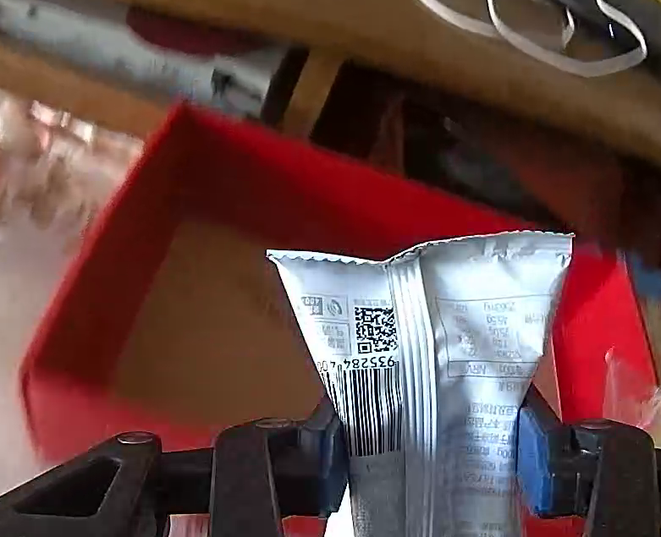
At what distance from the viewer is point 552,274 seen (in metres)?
0.139

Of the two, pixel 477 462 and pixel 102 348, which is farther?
pixel 102 348

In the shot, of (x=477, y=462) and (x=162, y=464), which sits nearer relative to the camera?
(x=162, y=464)

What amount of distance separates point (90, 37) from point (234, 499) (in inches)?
14.57

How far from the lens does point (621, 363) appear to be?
0.327 metres

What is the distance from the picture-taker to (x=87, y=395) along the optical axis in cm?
20.4

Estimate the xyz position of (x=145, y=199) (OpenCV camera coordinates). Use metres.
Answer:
(-0.092, -0.033, 0.304)

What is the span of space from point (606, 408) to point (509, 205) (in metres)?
0.230

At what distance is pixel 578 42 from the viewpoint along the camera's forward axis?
0.430m

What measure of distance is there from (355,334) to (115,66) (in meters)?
0.319

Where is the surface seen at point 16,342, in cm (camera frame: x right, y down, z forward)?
(-15.3, 3.6, 27.8)

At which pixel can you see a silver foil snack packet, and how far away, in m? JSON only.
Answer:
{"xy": [432, 358], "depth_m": 0.132}

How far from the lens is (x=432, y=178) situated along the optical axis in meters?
0.505

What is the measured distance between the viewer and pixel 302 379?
0.320m

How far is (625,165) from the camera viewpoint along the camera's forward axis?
1.680 ft

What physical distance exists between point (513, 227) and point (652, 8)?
0.321 m

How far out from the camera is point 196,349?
0.312m

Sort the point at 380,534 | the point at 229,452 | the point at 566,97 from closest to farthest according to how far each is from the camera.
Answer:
the point at 229,452, the point at 380,534, the point at 566,97
